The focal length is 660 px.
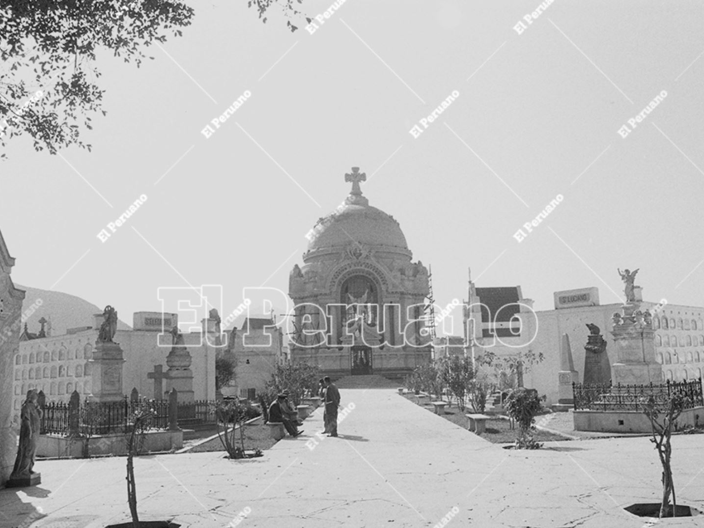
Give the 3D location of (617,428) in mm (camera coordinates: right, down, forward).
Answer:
(7208, 4452, 17817)

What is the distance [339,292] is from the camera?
6518 cm

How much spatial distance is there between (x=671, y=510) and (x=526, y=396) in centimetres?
805

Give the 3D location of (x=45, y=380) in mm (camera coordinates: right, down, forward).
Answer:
(-16410, 6235, 34946)

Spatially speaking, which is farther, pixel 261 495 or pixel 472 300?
pixel 472 300

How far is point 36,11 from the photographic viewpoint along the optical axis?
26.2 ft

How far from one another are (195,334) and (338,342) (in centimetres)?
3118

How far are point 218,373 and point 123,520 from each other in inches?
1370

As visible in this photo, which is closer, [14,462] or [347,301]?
[14,462]

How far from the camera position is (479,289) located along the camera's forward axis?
63183 millimetres

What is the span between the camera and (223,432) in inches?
850

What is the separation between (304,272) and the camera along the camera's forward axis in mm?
68091

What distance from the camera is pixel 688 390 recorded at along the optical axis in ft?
61.8

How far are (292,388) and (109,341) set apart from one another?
864 cm

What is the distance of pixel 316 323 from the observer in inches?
2536

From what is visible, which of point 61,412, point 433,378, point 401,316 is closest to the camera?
point 61,412

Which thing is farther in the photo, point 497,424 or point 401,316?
point 401,316

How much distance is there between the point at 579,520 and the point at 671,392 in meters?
13.1

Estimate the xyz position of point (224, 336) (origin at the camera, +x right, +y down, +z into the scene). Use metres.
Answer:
(-9.53, 5.41, 49.00)

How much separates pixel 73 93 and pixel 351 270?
185 ft

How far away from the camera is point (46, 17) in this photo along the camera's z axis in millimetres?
8239

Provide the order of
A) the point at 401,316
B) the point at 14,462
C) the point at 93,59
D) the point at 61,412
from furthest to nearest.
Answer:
the point at 401,316 > the point at 61,412 > the point at 14,462 > the point at 93,59

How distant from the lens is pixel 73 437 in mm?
16092
